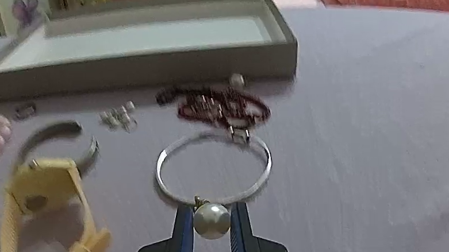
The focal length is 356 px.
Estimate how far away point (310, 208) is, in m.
0.19
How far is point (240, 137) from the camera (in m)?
0.24
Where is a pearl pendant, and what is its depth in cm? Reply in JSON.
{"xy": [210, 220], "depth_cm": 11.5}
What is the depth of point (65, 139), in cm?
25.9
